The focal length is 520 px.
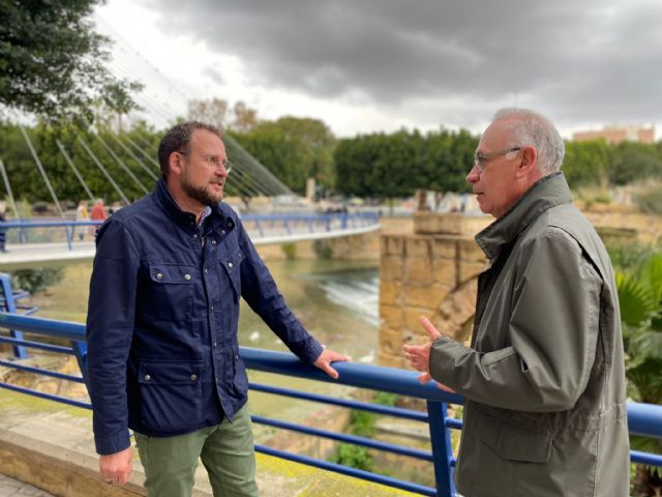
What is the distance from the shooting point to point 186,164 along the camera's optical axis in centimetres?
179

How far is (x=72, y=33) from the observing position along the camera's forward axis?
9.83 metres

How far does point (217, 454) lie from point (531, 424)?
3.87 feet

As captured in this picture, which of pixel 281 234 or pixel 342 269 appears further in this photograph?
pixel 342 269

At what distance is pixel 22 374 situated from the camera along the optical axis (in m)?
5.89

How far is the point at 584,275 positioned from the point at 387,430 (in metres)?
10.6

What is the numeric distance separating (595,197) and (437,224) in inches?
322

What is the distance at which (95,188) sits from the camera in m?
26.5

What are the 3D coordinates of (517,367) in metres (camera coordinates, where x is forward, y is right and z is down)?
(1.16, 0.41, 0.26)

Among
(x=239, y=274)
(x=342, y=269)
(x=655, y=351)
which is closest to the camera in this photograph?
(x=239, y=274)

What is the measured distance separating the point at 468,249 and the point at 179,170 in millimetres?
9310

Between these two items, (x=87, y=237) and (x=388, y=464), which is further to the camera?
(x=87, y=237)

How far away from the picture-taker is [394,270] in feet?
37.9

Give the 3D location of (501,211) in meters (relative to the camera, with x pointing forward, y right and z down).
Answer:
(1.44, 0.47, -0.10)

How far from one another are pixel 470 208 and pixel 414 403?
104 feet

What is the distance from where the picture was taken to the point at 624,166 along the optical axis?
50312mm

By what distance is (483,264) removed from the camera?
10.4 m

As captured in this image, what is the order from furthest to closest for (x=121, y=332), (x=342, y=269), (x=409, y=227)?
(x=342, y=269), (x=409, y=227), (x=121, y=332)

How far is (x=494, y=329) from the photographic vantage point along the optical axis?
1280mm

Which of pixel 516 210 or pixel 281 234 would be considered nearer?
pixel 516 210

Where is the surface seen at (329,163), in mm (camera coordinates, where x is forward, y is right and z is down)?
(53531, -159, -8730)

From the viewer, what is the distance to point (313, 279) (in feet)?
117

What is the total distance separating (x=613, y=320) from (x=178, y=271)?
127 centimetres
